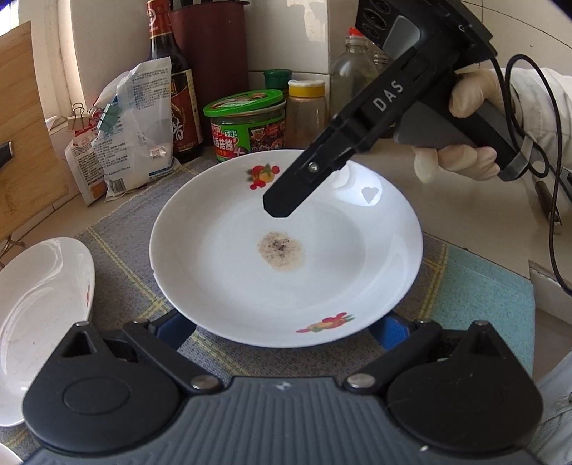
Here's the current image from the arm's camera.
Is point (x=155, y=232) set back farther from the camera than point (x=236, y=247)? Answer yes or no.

no

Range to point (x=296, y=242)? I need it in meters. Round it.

0.19

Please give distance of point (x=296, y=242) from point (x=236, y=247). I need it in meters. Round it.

0.04

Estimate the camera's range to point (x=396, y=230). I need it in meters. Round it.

0.16

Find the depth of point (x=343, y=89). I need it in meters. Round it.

0.30

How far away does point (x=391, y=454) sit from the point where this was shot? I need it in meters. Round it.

0.04

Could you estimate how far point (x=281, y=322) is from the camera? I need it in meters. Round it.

0.14

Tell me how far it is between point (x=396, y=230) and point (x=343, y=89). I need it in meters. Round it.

0.23

